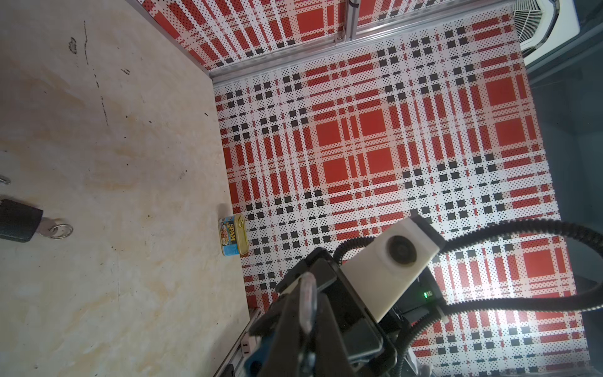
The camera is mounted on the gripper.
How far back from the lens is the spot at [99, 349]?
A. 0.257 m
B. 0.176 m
A. 0.257 m
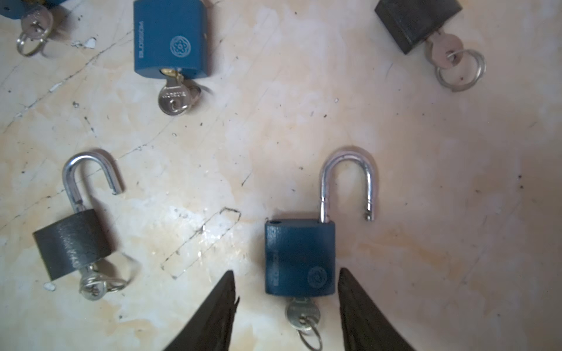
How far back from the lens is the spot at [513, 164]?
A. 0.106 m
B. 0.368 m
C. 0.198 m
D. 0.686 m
A. 0.106 m
